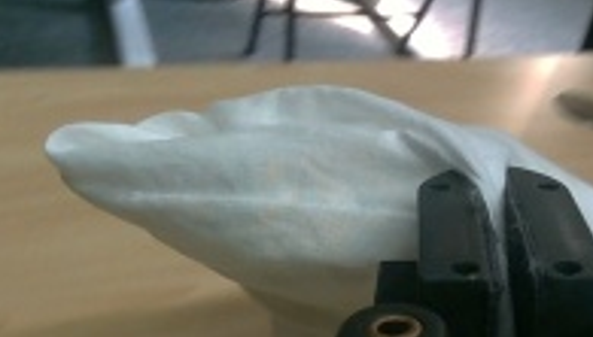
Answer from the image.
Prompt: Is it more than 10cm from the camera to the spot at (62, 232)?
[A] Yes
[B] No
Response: [A]

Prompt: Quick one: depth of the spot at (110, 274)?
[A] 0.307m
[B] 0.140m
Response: [A]

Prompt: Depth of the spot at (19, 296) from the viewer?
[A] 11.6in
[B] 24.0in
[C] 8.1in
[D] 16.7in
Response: [A]

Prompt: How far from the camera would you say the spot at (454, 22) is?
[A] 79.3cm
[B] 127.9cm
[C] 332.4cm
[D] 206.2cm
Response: [D]

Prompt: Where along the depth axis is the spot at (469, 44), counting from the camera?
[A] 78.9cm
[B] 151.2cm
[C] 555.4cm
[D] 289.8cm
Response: [B]

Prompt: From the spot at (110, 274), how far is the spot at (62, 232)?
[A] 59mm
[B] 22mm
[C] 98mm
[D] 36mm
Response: [D]

